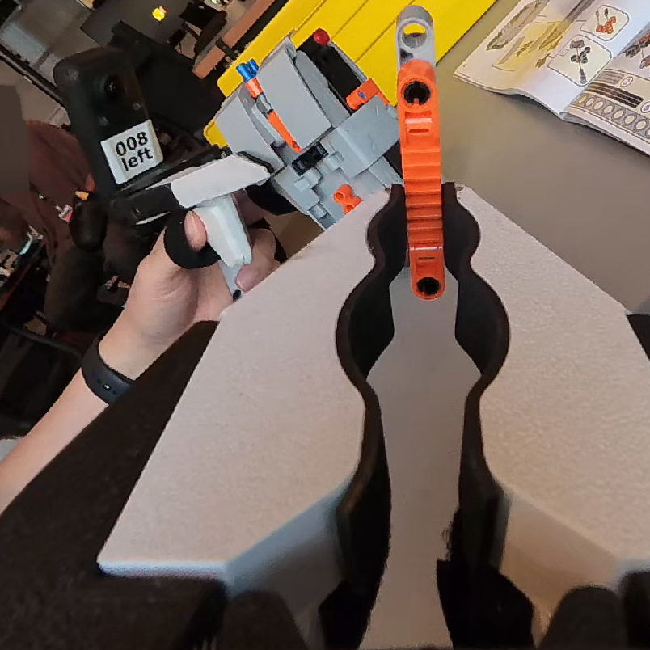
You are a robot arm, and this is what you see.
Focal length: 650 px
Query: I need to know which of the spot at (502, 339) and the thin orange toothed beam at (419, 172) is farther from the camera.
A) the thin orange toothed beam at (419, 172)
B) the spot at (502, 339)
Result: A
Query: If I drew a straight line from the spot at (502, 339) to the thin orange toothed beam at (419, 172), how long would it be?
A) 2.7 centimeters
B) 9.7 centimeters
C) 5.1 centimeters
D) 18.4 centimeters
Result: C
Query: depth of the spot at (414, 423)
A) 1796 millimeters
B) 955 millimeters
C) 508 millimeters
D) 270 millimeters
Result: D
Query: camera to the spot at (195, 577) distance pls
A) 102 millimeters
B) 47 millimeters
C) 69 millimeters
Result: C
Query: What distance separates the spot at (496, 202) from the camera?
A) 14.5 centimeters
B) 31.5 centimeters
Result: B
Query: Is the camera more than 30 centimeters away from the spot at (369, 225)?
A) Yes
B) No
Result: B
